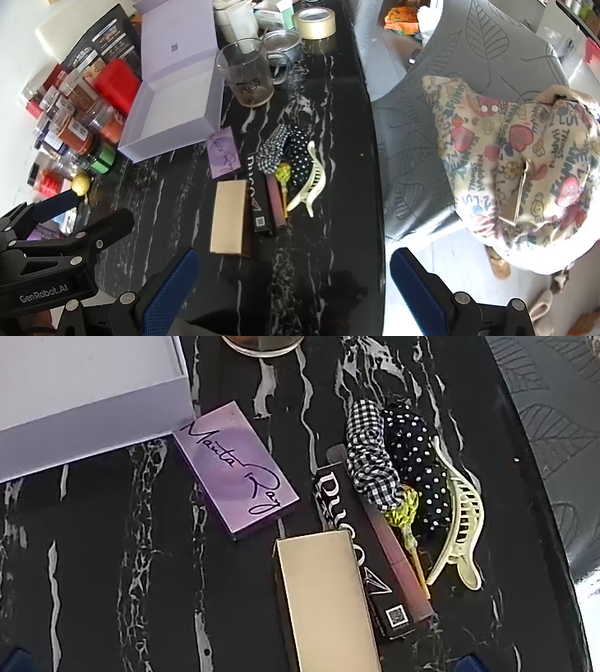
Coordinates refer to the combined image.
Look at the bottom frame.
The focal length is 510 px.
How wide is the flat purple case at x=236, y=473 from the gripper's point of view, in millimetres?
53 mm
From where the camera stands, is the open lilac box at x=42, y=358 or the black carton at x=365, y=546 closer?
the black carton
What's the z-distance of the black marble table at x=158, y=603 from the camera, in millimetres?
314 mm
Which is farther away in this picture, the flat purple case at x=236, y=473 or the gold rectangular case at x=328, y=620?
the flat purple case
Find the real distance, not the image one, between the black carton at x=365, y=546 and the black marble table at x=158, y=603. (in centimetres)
13.5 cm
